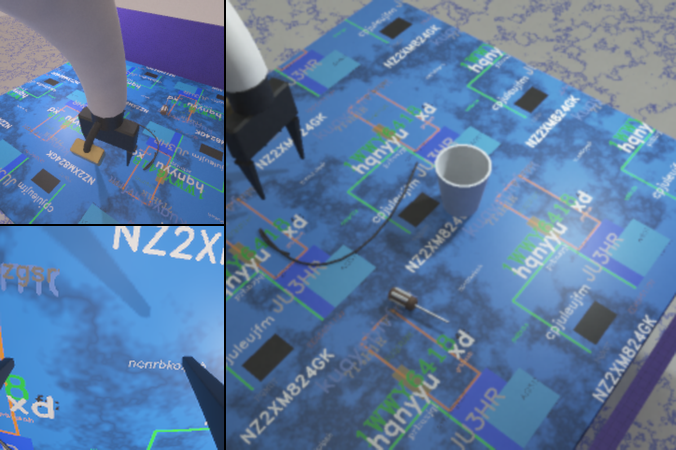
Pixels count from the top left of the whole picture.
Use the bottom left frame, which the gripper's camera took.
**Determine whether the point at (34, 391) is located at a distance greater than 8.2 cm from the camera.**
Yes

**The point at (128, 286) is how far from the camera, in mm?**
Depth: 127 mm.

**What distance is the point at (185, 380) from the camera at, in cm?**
Looks like 16.2 cm.

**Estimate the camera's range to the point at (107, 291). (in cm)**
It's about 12.8 cm away.

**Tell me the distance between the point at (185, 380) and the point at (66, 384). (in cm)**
8.3 cm

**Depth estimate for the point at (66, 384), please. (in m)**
Looks like 0.163 m.

